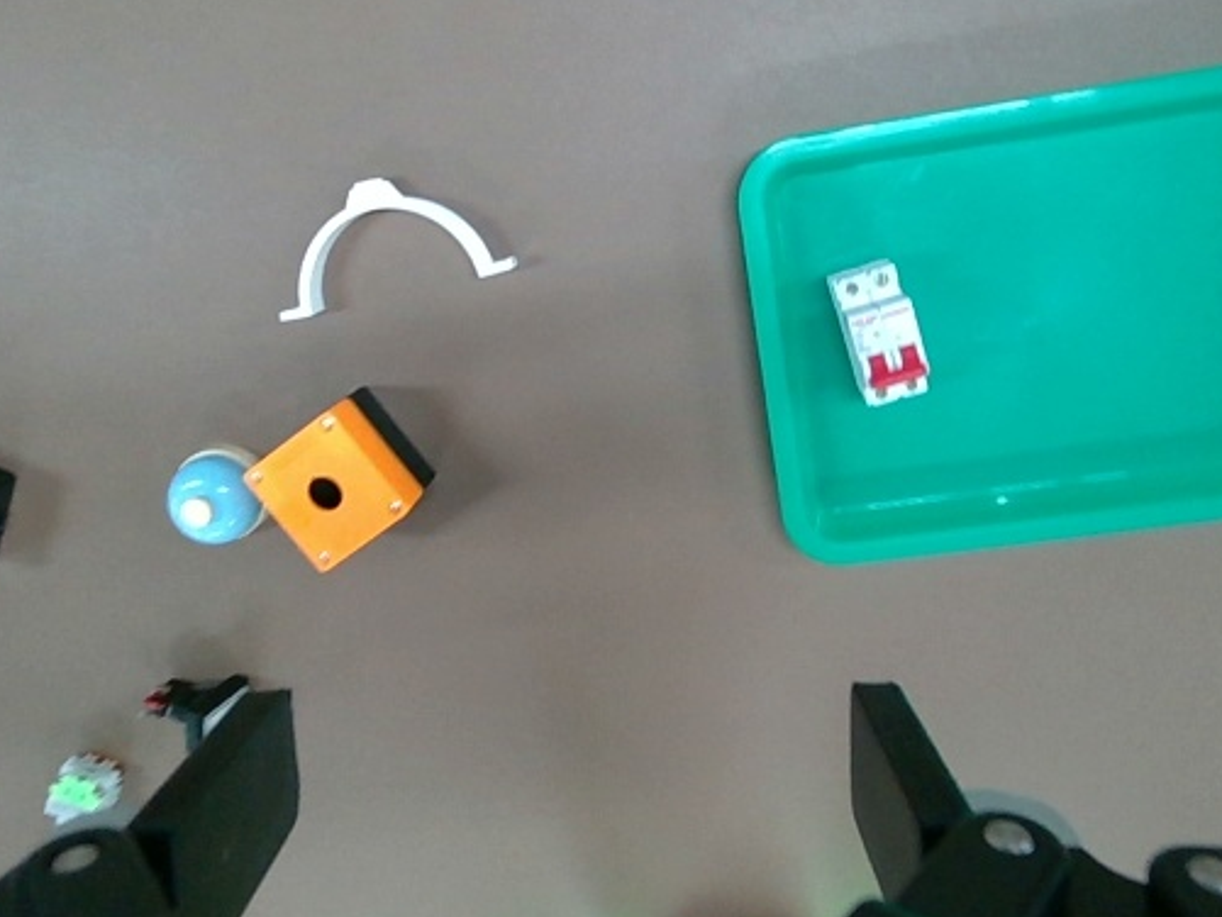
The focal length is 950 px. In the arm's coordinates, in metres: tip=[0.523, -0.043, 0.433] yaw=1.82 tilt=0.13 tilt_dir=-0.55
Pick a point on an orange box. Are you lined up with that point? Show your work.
Orange box: at (345, 479)
Spot straight below the gripper: (678, 311)
Error right in the picture ≈ -0.195 m
Error up in the picture ≈ -0.093 m
Picture right, in the arm's axes = (cos(yaw), sin(yaw)) = (cos(1.82), sin(1.82)) = (-0.247, 0.969)
Picture up, in the arm's axes = (-sin(yaw), cos(yaw)) = (-0.969, -0.247)
Move = error right × picture right + error up × picture up = -0.195 × (-0.247, 0.969) + (-0.093) × (-0.969, -0.247) = (0.138, -0.166) m
New position = tip + move = (0.523, -0.043) + (0.138, -0.166) = (0.661, -0.209) m
Length of the move = √(0.138² + (-0.166)²) = 0.216 m
Lined up (within 0.02 m)? 0.216 ≥ 0.02, so no
